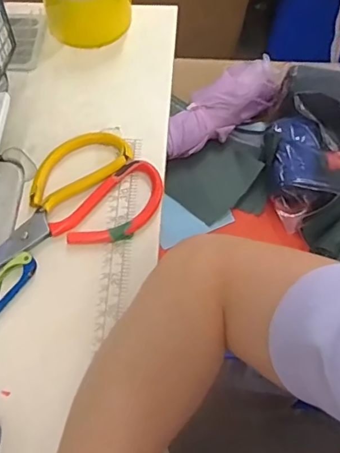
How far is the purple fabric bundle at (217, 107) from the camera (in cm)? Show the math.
Endpoints: (166, 154), (278, 69)
Real span ~ 20.7 cm
Apparent span = sqrt((278 - 166)**2 + (154 - 69)**2) = 141 px
Focal length ~ 450 px
Depth = focal length * real span / apparent span = 450 * 20.7 / 141 = 66.1 cm
